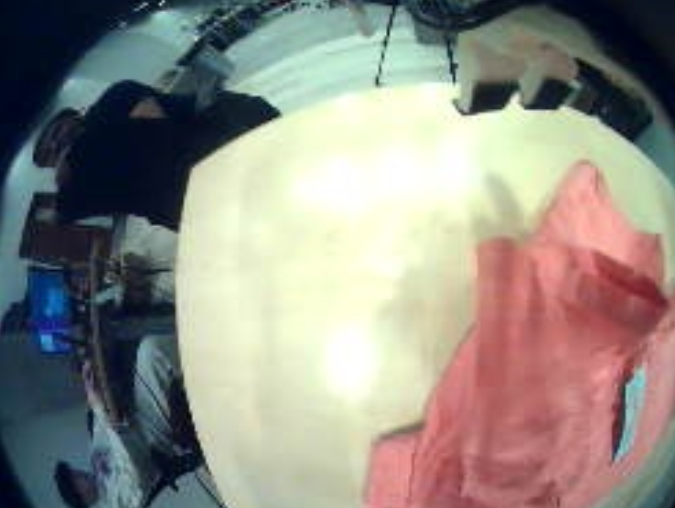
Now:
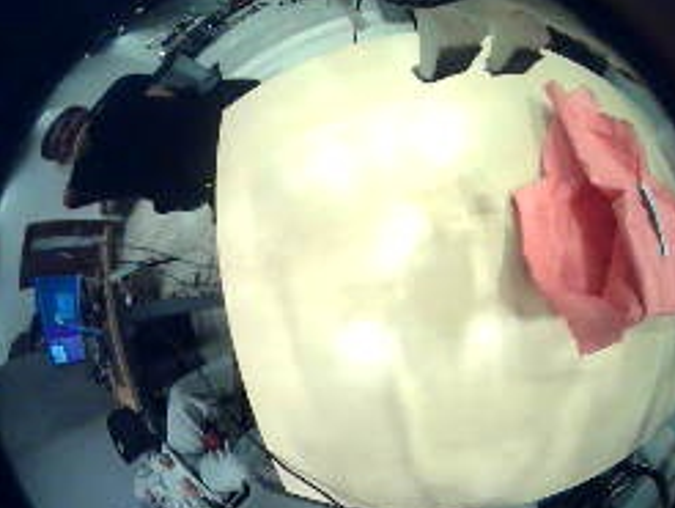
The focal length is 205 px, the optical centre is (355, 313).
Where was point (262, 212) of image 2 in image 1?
[214, 350]
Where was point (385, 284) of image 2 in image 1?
[327, 472]
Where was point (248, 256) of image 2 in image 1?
[205, 386]
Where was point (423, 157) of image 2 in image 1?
[391, 365]
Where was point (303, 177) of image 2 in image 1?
[252, 333]
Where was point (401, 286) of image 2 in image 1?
[341, 478]
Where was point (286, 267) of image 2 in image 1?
[239, 418]
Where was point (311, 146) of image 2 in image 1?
[261, 293]
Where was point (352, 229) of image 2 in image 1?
[299, 418]
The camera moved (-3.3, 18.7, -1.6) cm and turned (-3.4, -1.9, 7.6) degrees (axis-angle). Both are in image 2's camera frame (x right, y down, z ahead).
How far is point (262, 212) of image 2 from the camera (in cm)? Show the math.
Match in image 1: (214, 350)
Lens distortion: too large to triangulate
Depth ≈ 24.0 cm
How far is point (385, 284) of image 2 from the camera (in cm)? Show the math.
Match in image 1: (327, 472)
Lens distortion: too large to triangulate
Depth ≈ 20.7 cm
